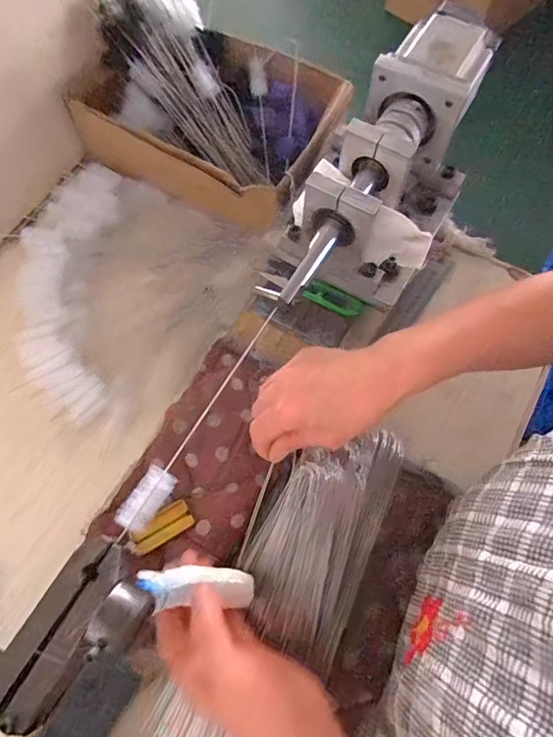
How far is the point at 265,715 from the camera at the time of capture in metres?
0.281

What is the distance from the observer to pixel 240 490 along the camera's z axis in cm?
40.4

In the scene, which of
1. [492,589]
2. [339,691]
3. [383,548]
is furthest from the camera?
[383,548]

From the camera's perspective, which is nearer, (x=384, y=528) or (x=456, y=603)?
(x=456, y=603)

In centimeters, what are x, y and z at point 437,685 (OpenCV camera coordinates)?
(8.3, 16.5, 24.9)

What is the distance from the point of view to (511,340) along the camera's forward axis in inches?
13.60

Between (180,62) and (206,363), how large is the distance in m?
0.367

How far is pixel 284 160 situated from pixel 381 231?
0.576 feet

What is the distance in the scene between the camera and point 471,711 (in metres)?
0.223

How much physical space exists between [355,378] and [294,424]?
0.180 feet

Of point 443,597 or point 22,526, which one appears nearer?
point 443,597

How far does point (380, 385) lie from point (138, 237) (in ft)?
1.193

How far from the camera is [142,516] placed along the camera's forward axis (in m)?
0.300

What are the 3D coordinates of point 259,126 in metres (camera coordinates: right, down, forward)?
(-0.021, -0.288, 0.560)

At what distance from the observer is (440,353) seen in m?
0.334

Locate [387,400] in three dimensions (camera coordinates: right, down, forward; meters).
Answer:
(0.077, 0.022, 0.330)

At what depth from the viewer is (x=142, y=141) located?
1.662 feet

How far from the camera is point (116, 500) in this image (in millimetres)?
389

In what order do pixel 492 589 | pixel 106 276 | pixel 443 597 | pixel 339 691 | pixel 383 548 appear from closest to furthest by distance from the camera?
pixel 492 589 < pixel 443 597 < pixel 339 691 < pixel 383 548 < pixel 106 276

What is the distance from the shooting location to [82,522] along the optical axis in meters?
0.419

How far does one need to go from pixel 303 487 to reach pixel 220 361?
136 millimetres

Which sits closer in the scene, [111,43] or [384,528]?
[384,528]

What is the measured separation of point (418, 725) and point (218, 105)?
591 millimetres
